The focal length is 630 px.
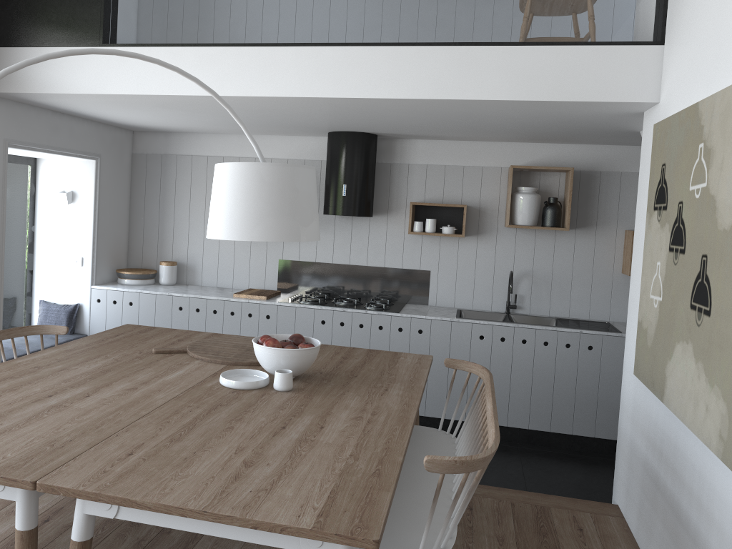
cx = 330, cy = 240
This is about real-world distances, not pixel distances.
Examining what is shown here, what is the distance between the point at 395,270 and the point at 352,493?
12.3 feet

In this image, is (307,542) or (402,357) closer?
(307,542)

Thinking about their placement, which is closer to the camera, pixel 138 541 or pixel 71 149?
pixel 138 541

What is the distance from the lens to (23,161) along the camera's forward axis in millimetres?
5364

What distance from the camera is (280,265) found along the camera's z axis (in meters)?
5.65

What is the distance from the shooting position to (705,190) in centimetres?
230

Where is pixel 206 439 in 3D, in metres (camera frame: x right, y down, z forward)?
(-0.40, 0.65, 2.07)

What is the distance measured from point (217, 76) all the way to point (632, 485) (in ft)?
10.3

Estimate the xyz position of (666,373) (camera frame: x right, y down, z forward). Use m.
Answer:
(1.39, 0.55, 2.60)

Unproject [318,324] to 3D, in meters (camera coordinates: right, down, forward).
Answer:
(-0.09, 0.66, 5.00)

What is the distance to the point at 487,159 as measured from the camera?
5.23 meters

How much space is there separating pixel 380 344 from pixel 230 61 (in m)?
2.42

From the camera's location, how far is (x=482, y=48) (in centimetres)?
337

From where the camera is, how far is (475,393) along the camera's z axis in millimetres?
4748

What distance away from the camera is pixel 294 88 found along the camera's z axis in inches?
142

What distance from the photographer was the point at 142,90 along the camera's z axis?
382cm

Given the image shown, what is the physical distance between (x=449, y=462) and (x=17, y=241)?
4.66 meters

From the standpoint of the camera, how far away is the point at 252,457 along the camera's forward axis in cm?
195

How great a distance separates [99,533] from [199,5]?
9.54 ft

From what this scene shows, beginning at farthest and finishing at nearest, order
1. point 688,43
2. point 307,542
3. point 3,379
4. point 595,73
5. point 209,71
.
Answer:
point 209,71 → point 595,73 → point 688,43 → point 3,379 → point 307,542

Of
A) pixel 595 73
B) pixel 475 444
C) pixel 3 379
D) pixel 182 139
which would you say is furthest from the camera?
pixel 182 139

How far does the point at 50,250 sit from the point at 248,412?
386 cm

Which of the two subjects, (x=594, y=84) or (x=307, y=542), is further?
(x=594, y=84)
